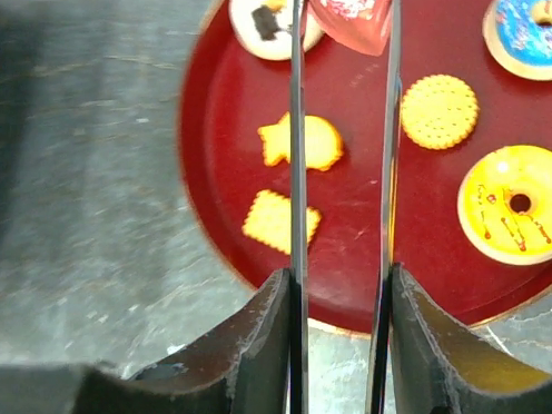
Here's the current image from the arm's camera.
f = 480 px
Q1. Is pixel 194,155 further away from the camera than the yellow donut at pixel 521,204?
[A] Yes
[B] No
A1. [A]

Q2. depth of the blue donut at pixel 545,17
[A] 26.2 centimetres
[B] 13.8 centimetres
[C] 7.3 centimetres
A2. [A]

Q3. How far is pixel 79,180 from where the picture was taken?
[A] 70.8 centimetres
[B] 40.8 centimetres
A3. [B]

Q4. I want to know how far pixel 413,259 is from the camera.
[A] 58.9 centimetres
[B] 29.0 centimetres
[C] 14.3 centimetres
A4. [B]

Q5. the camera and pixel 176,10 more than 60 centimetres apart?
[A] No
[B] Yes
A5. [A]

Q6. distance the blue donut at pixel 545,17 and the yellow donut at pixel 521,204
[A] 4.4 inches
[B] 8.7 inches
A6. [A]

